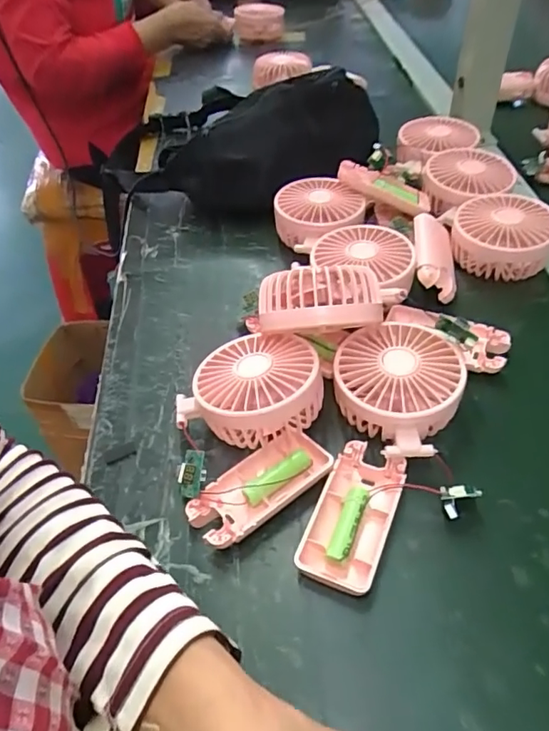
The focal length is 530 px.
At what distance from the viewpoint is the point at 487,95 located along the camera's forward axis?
63.5 centimetres

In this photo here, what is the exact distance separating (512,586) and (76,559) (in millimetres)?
239

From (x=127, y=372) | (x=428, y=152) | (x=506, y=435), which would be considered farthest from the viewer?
(x=428, y=152)

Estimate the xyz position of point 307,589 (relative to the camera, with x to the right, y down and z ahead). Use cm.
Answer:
(2.0, 13.2, 31.4)

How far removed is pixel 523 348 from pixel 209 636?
0.33m

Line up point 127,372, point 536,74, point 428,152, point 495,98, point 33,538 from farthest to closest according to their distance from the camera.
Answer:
point 536,74 > point 495,98 > point 428,152 > point 127,372 > point 33,538

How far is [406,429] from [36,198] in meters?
0.93

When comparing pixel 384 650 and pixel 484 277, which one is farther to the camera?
pixel 484 277

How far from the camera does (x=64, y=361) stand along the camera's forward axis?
1.10 metres

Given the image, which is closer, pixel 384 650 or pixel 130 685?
pixel 130 685

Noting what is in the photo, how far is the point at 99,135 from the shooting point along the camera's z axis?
35.67 inches

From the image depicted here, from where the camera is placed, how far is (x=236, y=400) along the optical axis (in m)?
0.36

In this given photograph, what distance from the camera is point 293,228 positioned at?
499 millimetres

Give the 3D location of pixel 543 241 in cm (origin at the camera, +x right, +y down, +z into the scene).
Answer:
(22.3, -10.3, 44.2)

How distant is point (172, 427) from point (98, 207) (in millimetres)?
719

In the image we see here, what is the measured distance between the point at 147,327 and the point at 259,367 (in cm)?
15.3

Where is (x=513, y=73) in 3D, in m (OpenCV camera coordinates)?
(0.317, -0.387, 0.708)

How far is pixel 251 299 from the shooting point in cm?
45.6

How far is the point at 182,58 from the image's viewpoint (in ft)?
2.78

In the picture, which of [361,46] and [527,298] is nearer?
[527,298]

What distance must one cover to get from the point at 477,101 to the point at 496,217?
0.26 meters

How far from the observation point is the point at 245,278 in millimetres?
502

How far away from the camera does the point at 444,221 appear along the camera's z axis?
1.661 ft
